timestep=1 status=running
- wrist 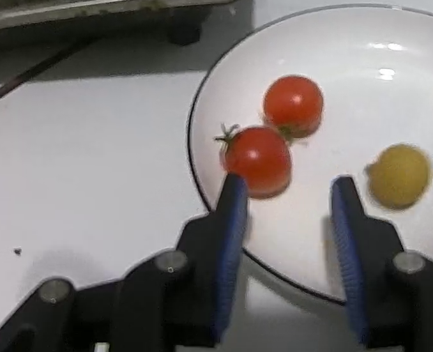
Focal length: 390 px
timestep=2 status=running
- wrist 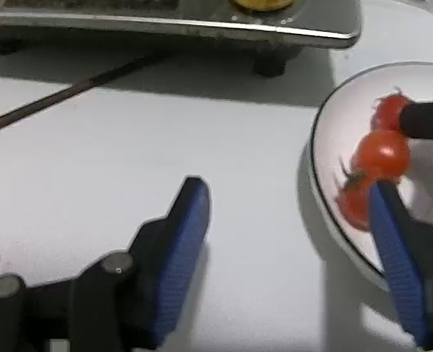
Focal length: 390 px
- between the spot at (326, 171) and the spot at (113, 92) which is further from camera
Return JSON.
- {"value": "spot at (113, 92)"}
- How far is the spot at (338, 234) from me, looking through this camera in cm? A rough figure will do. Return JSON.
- {"value_cm": 15}
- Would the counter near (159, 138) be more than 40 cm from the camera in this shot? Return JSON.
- {"value": false}
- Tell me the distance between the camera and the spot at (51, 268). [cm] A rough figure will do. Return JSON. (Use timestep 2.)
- {"value_cm": 17}
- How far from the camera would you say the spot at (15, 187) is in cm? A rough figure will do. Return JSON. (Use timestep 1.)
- {"value_cm": 20}
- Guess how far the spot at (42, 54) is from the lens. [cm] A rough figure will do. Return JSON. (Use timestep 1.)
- {"value_cm": 27}
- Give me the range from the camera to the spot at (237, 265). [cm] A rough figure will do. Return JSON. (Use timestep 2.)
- {"value_cm": 17}
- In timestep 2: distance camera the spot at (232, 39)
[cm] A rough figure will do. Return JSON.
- {"value_cm": 20}
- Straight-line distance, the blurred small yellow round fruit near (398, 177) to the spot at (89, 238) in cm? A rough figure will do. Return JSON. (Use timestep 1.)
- {"value_cm": 13}
